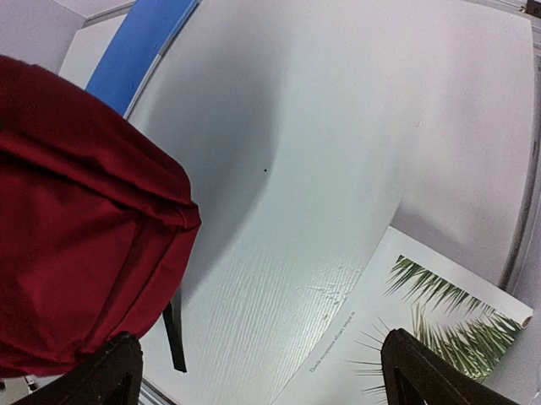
[request] How far away from the viewer does the surface at x=448, y=370 sit? Round it. Tell me briefly.
[reply] Looks like 6 cm.
[request] How far away from the viewer does the surface at x=209, y=226 sit? Round it. Tell me briefly.
[reply] Looks like 39 cm.
[request] How far away from the viewer does the surface at x=160, y=143 sit? Round it. Tell me briefly.
[reply] Looks like 44 cm.
[request] How far away from the viewer does the surface at x=409, y=375 sit? Round it. Tell me briefly.
[reply] Looks like 7 cm.
[request] How far away from the viewer does the surface at x=365, y=100 sit? Round it. Tell me briefly.
[reply] Looks like 31 cm.
[request] How far away from the viewer does the surface at x=478, y=148 sit? Round it. Tell me briefly.
[reply] Looks like 25 cm.
[request] the depth at the surface at x=113, y=386? Round it. Answer in a sentence.
[reply] The surface at x=113, y=386 sits about 7 cm away.
[request] Find the distance between the surface at x=409, y=375 and the surface at x=365, y=100. Round it. Tell me briefly.
[reply] Just about 30 cm.
